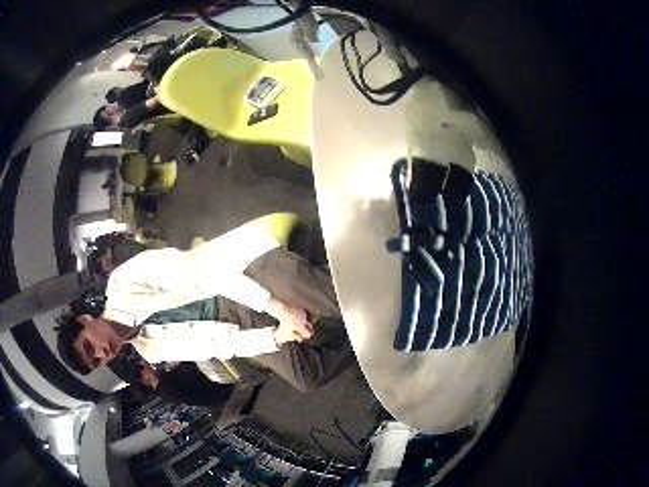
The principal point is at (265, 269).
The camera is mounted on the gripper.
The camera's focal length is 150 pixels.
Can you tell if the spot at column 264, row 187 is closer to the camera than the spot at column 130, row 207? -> yep
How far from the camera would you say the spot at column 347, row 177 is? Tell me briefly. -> Approximately 13.4 centimetres.
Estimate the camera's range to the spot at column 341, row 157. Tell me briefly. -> That's 13.0 centimetres.
